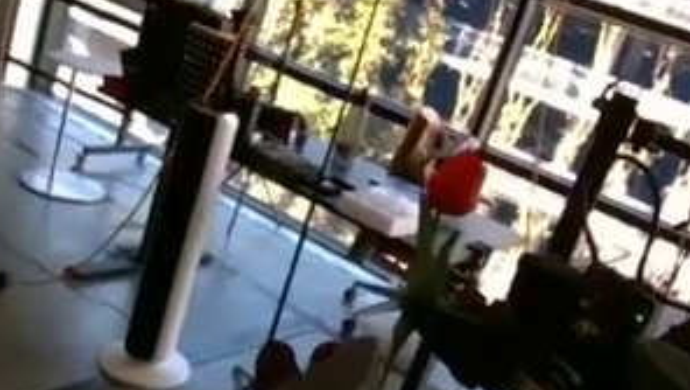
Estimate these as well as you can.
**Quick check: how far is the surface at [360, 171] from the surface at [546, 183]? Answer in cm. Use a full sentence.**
A straight line from the surface at [360, 171] to the surface at [546, 183] would be 115 centimeters long.

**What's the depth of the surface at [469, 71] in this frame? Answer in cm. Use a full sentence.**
The surface at [469, 71] lies at roughly 354 centimeters from the camera.

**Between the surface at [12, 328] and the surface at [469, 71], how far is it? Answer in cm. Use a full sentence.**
The actual distance between the surface at [469, 71] and the surface at [12, 328] is close to 219 centimeters.

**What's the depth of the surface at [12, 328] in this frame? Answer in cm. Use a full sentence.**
Seen from the camera, the surface at [12, 328] lies at a depth of 246 centimeters.

